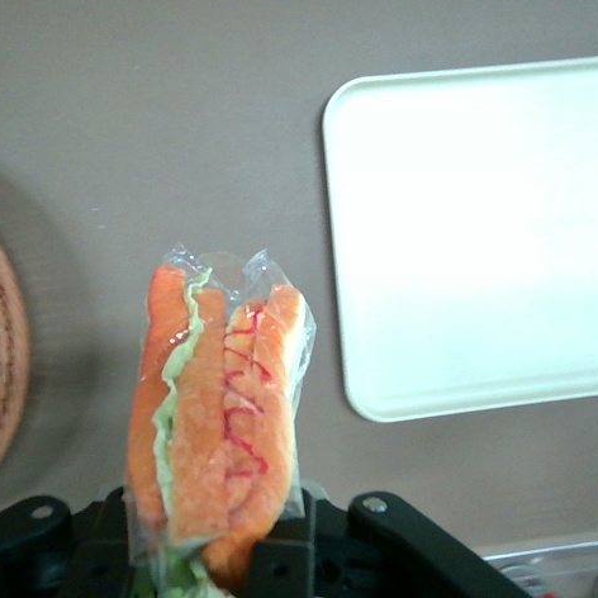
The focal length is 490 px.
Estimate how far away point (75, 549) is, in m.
0.10
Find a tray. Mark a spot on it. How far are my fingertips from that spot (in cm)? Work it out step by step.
Where the fingertips would meet: at (216, 458), depth: about 16.3 cm
Tray: at (493, 189), depth: about 38.7 cm
Forward = object depth - fingertip depth = 38.7 - 16.3 = 22.4 cm
Right of the fingertips: about 20.2 cm
Down from the fingertips: about -14.0 cm
Total distance = sqrt(forward^2 + right^2 + down^2) = sqrt(22.4^2 + 20.2^2 + (-14.0)^2) = 33.3 cm
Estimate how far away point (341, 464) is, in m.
0.40
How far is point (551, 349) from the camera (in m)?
0.40
